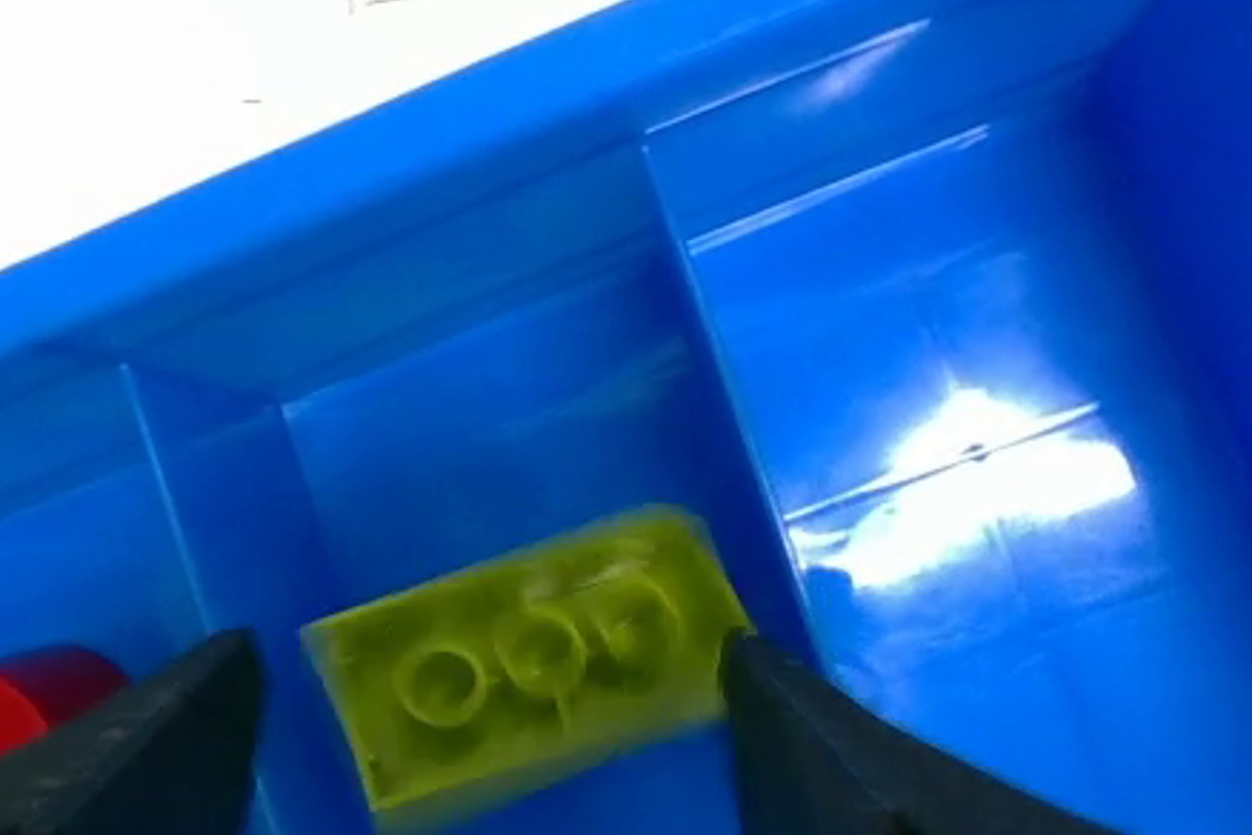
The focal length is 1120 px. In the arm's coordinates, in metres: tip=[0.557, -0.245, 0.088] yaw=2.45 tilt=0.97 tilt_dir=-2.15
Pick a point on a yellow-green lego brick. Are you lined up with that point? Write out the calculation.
Yellow-green lego brick: at (481, 684)
Where the gripper would land if lowered straight down: (497, 653)
Gap right in the picture ≈ -0.002 m
Gap up in the picture ≈ -0.004 m
Picture right, in the arm's axes = (cos(yaw), sin(yaw)) = (cos(2.45), sin(2.45)) = (-0.770, 0.638)
Picture up, in the arm's axes = (-sin(yaw), cos(yaw)) = (-0.638, -0.770)
Move = gap right × picture right + gap up × picture up = -0.002 × (-0.770, 0.638) + (-0.004) × (-0.638, -0.770) = (0.004, 0.002) m
Target = tip + move = (0.557, -0.245) + (0.004, 0.002) = (0.561, -0.243) m
Length of the move = √(0.004² + 0.002²) = 0.004 m
Lined up (within 0.02 m)? 0.004 < 0.02, so yes
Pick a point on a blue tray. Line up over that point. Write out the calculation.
Blue tray: at (970, 244)
Where the gripper would land if lowered straight down: (497, 653)
Gap right in the picture ≈ 0.077 m
Gap up in the picture ≈ 0.070 m
Picture right, in the arm's axes = (cos(yaw), sin(yaw)) = (cos(2.45), sin(2.45)) = (-0.770, 0.638)
Picture up, in the arm's axes = (-sin(yaw), cos(yaw)) = (-0.638, -0.770)
Move = gap right × picture right + gap up × picture up = 0.077 × (-0.770, 0.638) + 0.070 × (-0.638, -0.770) = (-0.104, -0.005) m
Target = tip + move = (0.557, -0.245) + (-0.104, -0.005) = (0.453, -0.250) m
Length of the move = √((-0.104)² + (-0.005)²) = 0.104 m
Already lined up (within 0.02 m)? 0.104 ≥ 0.02, so no
